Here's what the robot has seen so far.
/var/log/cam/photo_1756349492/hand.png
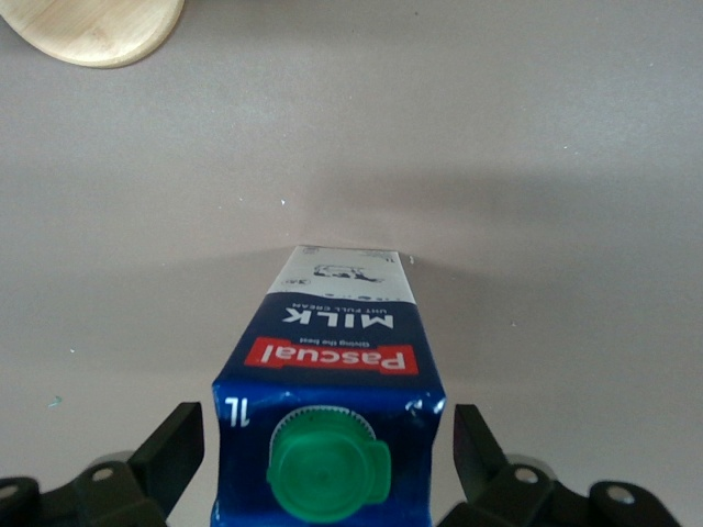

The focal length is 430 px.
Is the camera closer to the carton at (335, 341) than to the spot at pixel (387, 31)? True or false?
true
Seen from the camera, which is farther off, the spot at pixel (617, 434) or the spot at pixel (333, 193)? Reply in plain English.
The spot at pixel (617, 434) lies farther out.
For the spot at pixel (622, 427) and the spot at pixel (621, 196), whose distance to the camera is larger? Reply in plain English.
The more distant is the spot at pixel (622, 427).
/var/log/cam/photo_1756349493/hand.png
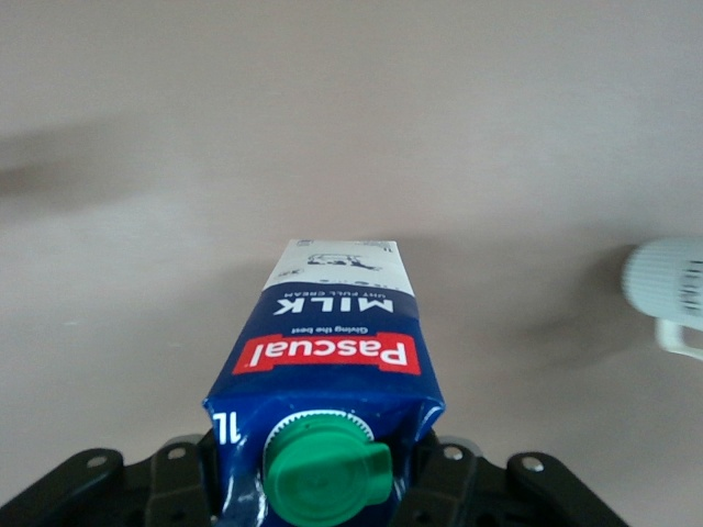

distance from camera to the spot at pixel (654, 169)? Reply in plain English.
It's about 42.0 cm away.
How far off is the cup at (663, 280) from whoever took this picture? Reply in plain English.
35.4 cm.
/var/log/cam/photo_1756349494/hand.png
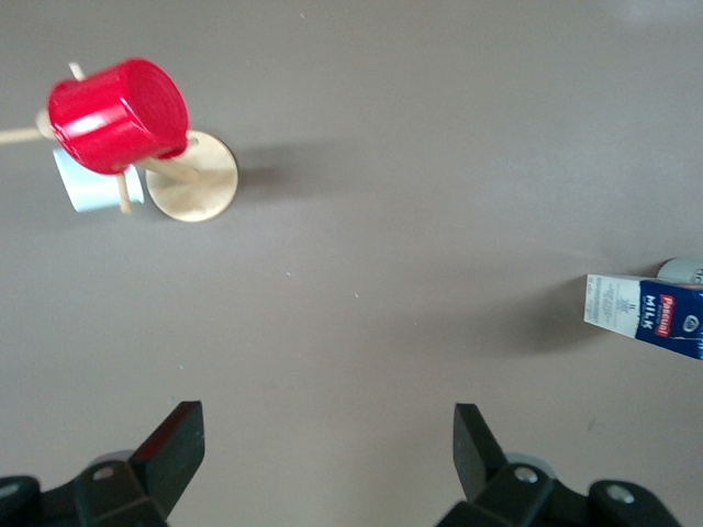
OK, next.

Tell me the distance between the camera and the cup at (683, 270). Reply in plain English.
It's roughly 57.2 cm from the lens.
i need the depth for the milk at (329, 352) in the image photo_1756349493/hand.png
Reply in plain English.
Its depth is about 13.2 cm.
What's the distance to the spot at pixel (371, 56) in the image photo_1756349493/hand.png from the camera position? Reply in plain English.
Approximately 39.5 cm.
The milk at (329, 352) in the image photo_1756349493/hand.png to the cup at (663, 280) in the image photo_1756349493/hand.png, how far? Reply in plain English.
Somewhere around 34.8 cm.
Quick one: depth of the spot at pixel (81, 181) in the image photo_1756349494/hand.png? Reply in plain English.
That's 42.5 cm.
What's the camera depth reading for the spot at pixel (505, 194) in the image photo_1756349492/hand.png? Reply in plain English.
Its depth is about 30.1 cm.
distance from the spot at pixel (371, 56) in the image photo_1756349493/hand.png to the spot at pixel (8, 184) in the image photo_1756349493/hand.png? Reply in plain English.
That's roughly 35.9 cm.
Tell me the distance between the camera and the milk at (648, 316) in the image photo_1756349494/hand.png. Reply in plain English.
That's 49.2 cm.
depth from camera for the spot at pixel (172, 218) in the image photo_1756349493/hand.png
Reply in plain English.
Estimated at 40.3 cm.
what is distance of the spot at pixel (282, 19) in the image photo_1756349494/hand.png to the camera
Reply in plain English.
58.1 cm from the camera.
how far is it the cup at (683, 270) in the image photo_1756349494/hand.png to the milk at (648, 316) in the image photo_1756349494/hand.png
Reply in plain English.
Just about 14.1 cm.
